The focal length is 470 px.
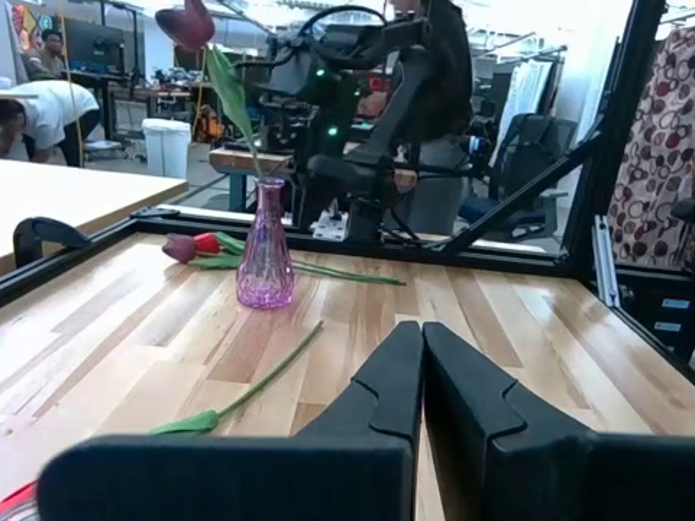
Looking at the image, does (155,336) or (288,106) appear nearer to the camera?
(155,336)

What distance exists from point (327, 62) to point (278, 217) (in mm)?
206

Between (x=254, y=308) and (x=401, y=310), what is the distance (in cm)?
18.0

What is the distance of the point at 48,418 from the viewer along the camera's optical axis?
36.0 cm

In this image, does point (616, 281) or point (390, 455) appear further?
point (616, 281)

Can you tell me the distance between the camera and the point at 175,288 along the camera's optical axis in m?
0.593

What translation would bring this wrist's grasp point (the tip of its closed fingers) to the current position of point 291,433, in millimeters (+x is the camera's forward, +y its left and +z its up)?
(255, 61, -113)

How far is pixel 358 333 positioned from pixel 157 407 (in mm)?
218

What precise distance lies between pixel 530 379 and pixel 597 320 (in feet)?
0.708

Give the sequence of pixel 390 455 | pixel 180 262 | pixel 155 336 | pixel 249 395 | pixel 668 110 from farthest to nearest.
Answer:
pixel 668 110
pixel 180 262
pixel 155 336
pixel 249 395
pixel 390 455

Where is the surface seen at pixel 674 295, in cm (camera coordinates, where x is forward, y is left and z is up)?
(74.4, -54.9, -6.0)

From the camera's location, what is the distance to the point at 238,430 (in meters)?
0.362

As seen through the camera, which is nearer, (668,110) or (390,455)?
(390,455)

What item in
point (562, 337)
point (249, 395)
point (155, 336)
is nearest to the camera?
point (249, 395)

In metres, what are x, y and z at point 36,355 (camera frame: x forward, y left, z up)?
(0.435, 0.276, -0.085)

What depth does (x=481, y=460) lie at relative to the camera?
0.205 ft

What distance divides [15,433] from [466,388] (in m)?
0.385

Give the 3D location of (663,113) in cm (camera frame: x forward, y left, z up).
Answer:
(301.7, -214.8, 100.1)

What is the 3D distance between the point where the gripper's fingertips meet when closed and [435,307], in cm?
51.0

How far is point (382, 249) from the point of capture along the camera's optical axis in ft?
2.513

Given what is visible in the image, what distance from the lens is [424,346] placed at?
0.292ft

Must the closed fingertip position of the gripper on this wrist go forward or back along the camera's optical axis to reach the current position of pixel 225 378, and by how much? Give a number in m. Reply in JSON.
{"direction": "forward", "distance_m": 0.315}

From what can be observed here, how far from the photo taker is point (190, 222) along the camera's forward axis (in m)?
0.810

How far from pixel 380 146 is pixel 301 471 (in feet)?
2.176

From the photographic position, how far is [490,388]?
71mm

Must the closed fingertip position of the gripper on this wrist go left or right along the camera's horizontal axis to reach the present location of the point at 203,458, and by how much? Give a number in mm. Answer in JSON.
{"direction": "left", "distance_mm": 29}

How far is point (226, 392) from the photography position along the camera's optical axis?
1.331ft
